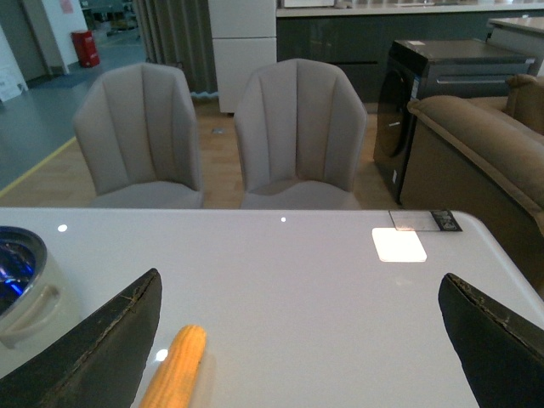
Between the point at 353,286 and the point at 529,76, the one more in the foreground is the point at 353,286.
As for the point at 103,366 and the point at 267,337, the farther away is the point at 267,337.
From where the picture was taken, the point at 285,79 is about one hundred fifteen centimetres away.
The actual distance between the point at 529,76 and the point at 285,79 is close to one hundred eight centimetres.
The estimated depth of the point at 495,252 from the camera is sixty-six centimetres.
